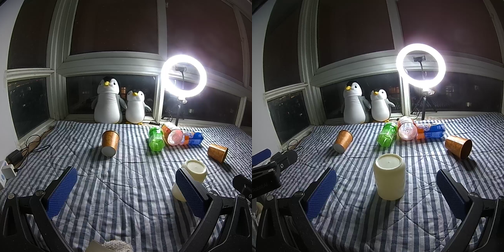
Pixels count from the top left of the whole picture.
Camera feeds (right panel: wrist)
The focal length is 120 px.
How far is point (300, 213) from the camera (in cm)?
4.6
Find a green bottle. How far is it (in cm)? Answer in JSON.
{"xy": [387, 134], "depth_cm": 47.4}
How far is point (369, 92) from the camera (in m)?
0.823
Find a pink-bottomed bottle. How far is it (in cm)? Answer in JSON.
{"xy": [407, 130], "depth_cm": 50.6}
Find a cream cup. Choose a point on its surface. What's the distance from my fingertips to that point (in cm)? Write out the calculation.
Where the fingertips would meet: at (387, 167), depth ≈ 12.9 cm
Cream cup: at (389, 177), depth ≈ 23.7 cm
Forward = object depth − fingertip depth = 23.7 − 12.9 = 10.8 cm
Right of the fingertips ≈ 0.7 cm
Down from the fingertips ≈ 5.4 cm
Total distance = √(forward² + right² + down²) = √(10.8² + 0.7² + 5.4²) = 12.1 cm
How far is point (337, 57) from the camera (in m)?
0.696
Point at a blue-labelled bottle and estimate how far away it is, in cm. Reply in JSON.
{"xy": [432, 130], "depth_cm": 48.0}
